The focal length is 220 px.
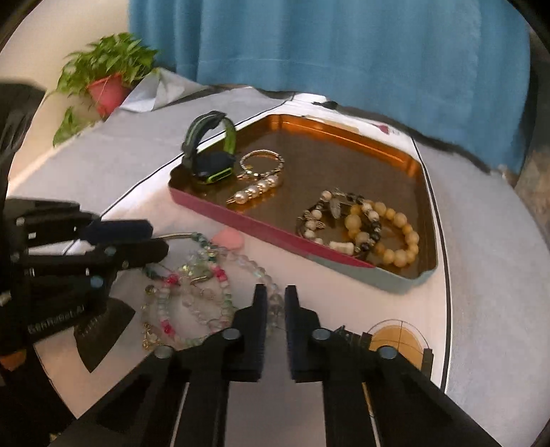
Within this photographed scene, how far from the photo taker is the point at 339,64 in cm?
39.5

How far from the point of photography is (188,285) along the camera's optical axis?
0.13 meters

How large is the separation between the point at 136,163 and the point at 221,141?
13.0 centimetres

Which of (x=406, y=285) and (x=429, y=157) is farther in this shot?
(x=429, y=157)

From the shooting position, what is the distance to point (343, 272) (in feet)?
0.46

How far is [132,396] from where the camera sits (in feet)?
0.13

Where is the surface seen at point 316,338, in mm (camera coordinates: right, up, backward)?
(15, -42, -72)

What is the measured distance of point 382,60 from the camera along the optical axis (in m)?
0.34

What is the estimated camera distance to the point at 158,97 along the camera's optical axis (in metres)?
0.48

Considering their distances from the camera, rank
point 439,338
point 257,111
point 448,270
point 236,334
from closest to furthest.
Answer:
point 236,334 < point 439,338 < point 448,270 < point 257,111

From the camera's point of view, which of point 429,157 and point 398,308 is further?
point 429,157

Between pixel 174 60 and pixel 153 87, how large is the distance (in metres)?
0.15

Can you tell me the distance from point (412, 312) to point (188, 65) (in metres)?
0.78

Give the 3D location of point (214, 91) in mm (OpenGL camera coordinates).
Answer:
(-193, 426, -595)

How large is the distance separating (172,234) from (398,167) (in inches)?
11.92

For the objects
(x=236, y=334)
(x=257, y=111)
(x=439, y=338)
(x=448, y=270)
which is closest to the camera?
(x=236, y=334)

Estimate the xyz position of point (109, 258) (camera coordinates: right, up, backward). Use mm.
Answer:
(-92, -18, -95)

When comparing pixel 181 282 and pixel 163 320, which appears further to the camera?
pixel 181 282

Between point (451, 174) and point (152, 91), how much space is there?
76.5 cm

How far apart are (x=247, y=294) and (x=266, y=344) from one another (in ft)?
0.11

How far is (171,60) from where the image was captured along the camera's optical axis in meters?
0.52

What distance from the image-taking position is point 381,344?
0.346 ft

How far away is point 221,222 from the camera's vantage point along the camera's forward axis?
0.17 metres
